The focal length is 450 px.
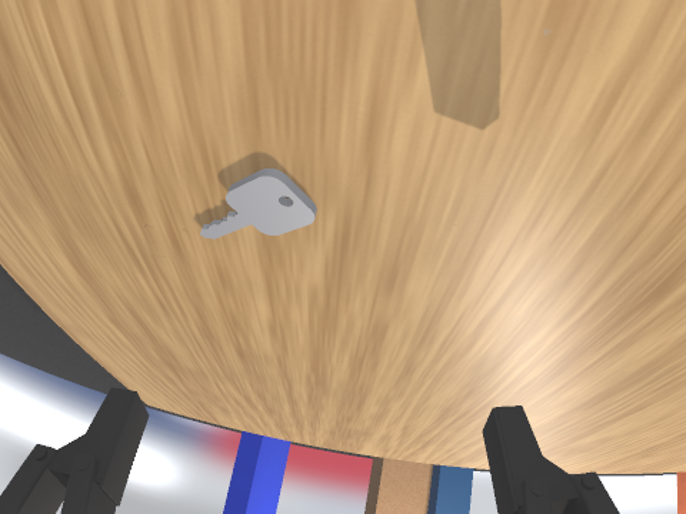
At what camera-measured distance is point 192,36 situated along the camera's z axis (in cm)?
8.0

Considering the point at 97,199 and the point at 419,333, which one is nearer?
the point at 97,199

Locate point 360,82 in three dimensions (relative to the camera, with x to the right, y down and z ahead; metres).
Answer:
(0.003, -0.035, 0.084)

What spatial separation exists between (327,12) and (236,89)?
28 mm

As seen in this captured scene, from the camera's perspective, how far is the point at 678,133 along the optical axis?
75 mm

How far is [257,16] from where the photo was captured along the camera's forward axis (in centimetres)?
7.5

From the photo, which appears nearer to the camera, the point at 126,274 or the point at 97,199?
the point at 97,199

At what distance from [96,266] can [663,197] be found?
20.5 cm

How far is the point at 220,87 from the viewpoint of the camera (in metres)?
0.09

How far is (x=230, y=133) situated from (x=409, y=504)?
9.502ft

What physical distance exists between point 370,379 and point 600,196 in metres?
0.16

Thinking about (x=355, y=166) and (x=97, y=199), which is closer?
(x=355, y=166)

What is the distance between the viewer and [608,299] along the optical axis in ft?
0.42

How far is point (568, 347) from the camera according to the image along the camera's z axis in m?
0.16

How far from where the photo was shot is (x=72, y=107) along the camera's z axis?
0.10 meters

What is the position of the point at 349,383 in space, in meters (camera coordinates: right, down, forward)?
(0.003, 0.068, 0.233)

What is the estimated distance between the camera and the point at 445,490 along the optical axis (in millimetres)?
2361
